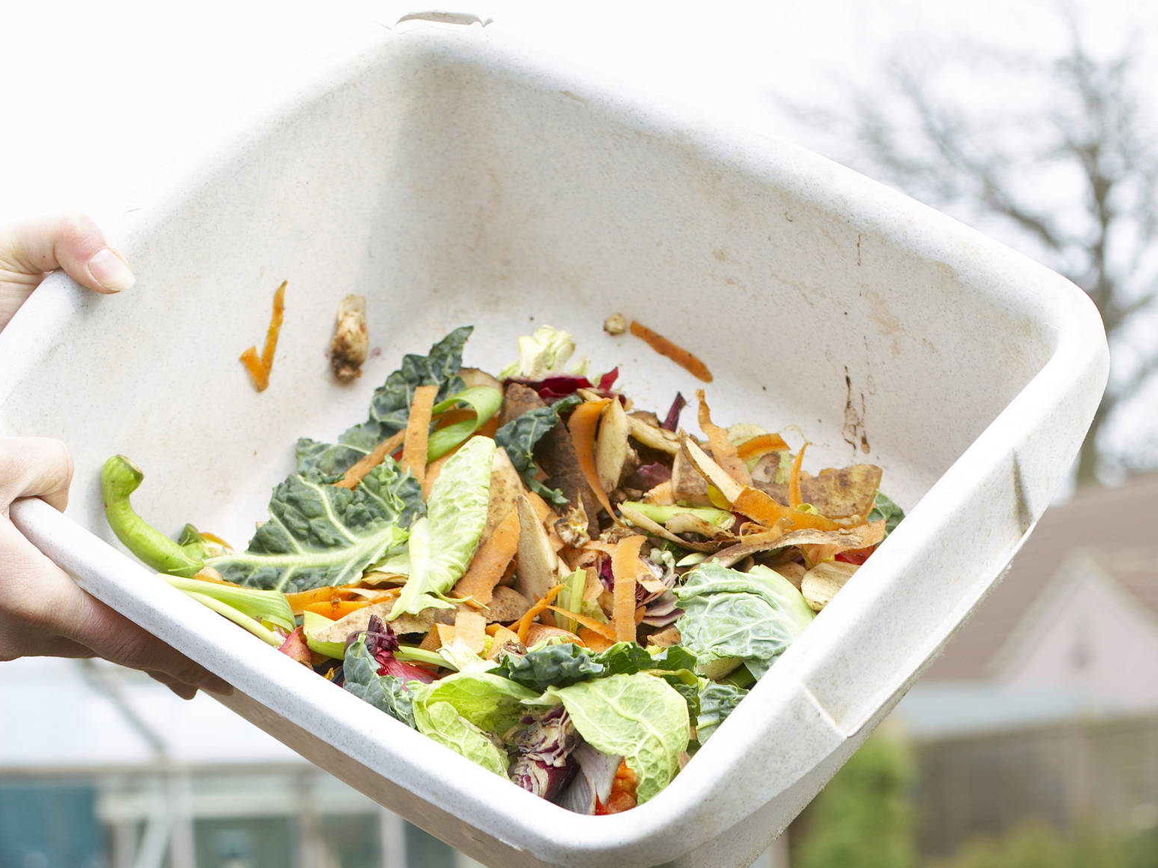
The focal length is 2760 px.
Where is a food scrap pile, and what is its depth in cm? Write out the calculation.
Location: (537, 558)
Edges: (116, 533), (843, 584)
Size in pixels = sqrt((843 - 116)^2 + (584 - 533)^2) = 729 px
Physical size ≈ 27.0 cm
Distance = focal length * physical size / size in pixels = 2760 * 27.0 / 729 = 102.2 cm
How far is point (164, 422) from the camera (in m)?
1.048
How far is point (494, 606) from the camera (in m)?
1.021
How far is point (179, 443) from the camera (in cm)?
105.7
